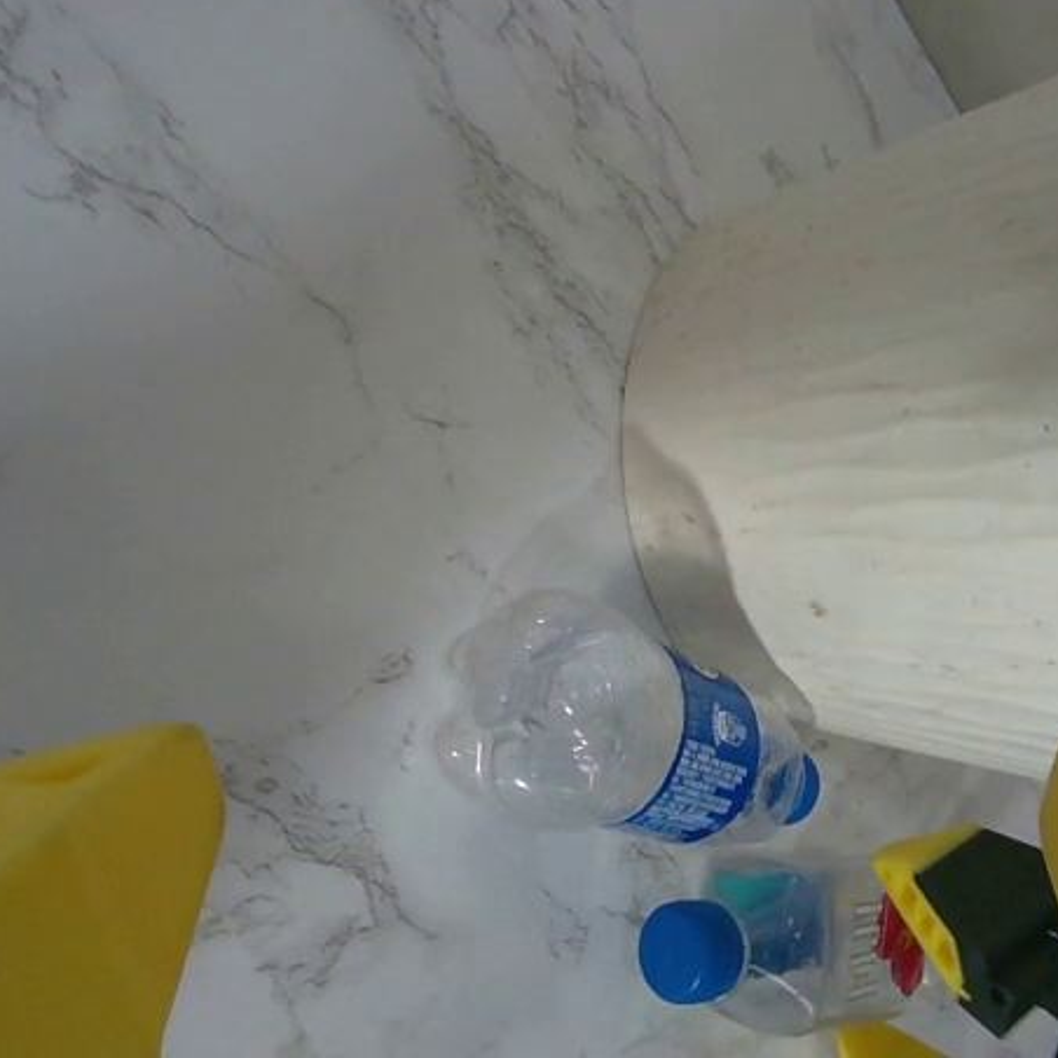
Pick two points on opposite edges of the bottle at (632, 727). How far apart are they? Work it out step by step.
Physical span ≈ 5.2 cm
Edges: (579, 828), (672, 654)
Span in the image = sqrt((672 - 579)^2 + (828 - 654)^2) = 197 px
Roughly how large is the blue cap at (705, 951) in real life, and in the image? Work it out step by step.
Physical span ≈ 3.4 cm
Edges: (640, 951), (745, 951)
Span in the image = 745 - 640 = 105 px
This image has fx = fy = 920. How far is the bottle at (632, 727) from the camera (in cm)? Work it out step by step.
Distance = focal length * physical span / span in the image = 920 * 5.2 / 197 = 24.3 cm
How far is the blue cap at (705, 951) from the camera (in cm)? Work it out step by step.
Distance = focal length * physical span / span in the image = 920 * 3.4 / 105 = 29.8 cm
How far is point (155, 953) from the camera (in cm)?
8.4
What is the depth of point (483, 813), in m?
0.27
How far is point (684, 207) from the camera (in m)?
0.36
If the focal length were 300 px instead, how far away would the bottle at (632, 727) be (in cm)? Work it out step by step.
Distance = focal length * physical span / span in the image = 300 * 5.2 / 197 = 7.9 cm
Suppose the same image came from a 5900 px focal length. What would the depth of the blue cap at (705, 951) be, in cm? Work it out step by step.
Distance = focal length * physical span / span in the image = 5900 * 3.4 / 105 = 191.0 cm
